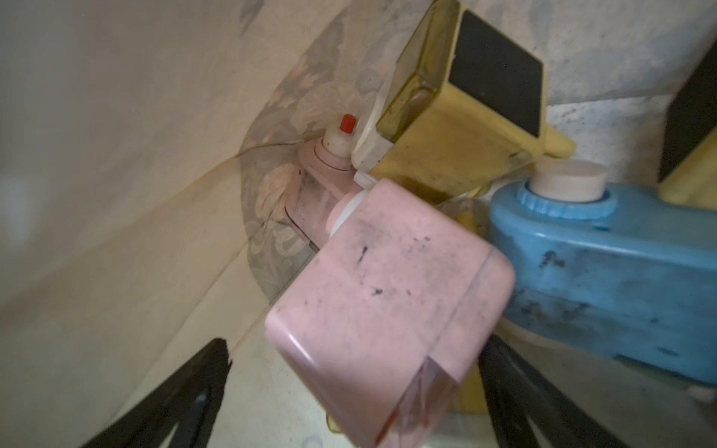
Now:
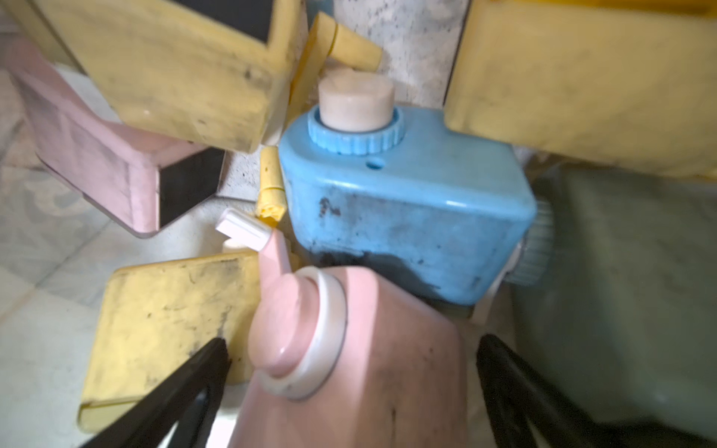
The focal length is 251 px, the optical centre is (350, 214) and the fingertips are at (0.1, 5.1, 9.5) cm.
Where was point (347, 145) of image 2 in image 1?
[571, 211]
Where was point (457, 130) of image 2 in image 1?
[677, 203]
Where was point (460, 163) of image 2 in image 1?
[694, 230]
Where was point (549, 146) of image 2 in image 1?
out of view
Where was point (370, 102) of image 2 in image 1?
[594, 180]
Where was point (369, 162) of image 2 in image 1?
[594, 226]
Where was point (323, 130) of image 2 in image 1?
[544, 200]
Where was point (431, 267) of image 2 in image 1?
[667, 328]
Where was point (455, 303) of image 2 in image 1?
[696, 379]
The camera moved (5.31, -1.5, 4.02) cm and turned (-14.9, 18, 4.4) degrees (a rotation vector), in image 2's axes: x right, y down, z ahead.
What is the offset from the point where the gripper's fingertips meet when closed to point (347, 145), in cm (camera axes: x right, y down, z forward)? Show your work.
In image 1: (571, 211)
Lens distortion: small
Without the rotation = (571, 211) rotated by (14.9, -18, -4.4) degrees = (461, 138)
Parallax in x = 461 − 347 = 114 px
Pixels from centre = 461 − 350 = 111 px
Depth = (focal length × move right − pixels from centre × move ahead) ÷ parallax = (251 × 5.31 − 111 × 4.02) ÷ 114 = (1332.81 − 446.22) ÷ 114 = 886.59 ÷ 114 = 7.8 cm
Right of the camera = (x − centre x) × depth ÷ focal length = (347 − 350) × 7.8 ÷ 251 = -0.1 cm
Down from the camera = (y − centre y) × depth ÷ focal length = (145 − 214) × 7.8 ÷ 251 = -2.1 cm
From the fingertips = (right, down, depth) − fingertips = (-0.1, -2.1, 7.8) − (0.1, 5.1, 9.5) = (-0.2, -7.2, -1.7) cm
Between the fingers? no
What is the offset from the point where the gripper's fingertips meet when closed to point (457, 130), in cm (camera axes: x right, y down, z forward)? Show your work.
In image 1: (677, 203)
Lens distortion: small
Without the rotation = (677, 203) rotated by (14.9, -18, -4.4) degrees = (529, 130)
Parallax in x = 529 − 457 = 72 px
Pixels from centre = 529 − 350 = 179 px
Depth = (focal length × move right − pixels from centre × move ahead) ÷ parallax = (251 × 5.31 − 179 × 4.02) ÷ 72 = (1332.81 − 719.58) ÷ 72 = 613.23 ÷ 72 = 8.5 cm
Right of the camera ≈ 3.6 cm
Down from the camera ≈ -2.6 cm
From the fingertips = (right, down, depth) − fingertips = (3.6, -2.6, 8.5) − (0.1, 5.1, 9.5) = (3.5, -7.7, -1.0) cm
Between the fingers? no
